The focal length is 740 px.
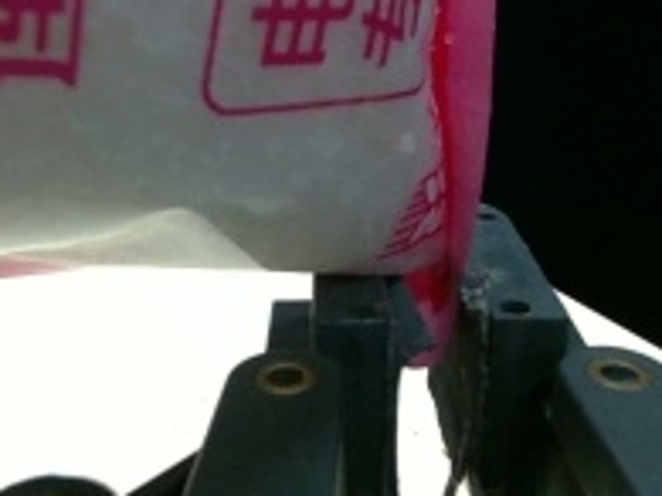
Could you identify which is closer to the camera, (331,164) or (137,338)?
(331,164)

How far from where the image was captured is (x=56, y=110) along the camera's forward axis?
0.208ft

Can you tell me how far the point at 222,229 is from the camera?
77mm

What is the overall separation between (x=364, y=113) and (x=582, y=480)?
4.0 centimetres

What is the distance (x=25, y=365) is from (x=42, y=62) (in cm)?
21.8

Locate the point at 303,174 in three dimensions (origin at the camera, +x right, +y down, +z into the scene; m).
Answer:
(-0.003, -0.008, 0.076)

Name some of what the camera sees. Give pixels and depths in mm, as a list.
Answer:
- printed pouch [49,22]: 59 mm

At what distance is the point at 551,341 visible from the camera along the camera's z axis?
7.7 cm

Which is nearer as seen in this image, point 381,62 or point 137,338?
point 381,62

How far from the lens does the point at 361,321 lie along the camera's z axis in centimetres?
7.9

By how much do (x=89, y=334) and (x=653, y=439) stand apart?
247mm

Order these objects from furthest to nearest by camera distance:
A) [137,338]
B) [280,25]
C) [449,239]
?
[137,338] → [449,239] → [280,25]

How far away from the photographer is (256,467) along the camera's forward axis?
2.41 inches

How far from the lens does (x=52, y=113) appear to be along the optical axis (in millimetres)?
63

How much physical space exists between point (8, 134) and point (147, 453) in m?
0.181

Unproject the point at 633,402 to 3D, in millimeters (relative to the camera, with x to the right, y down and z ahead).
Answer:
(28, 14, 68)

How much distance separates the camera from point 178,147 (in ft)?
0.226

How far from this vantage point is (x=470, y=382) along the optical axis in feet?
0.271
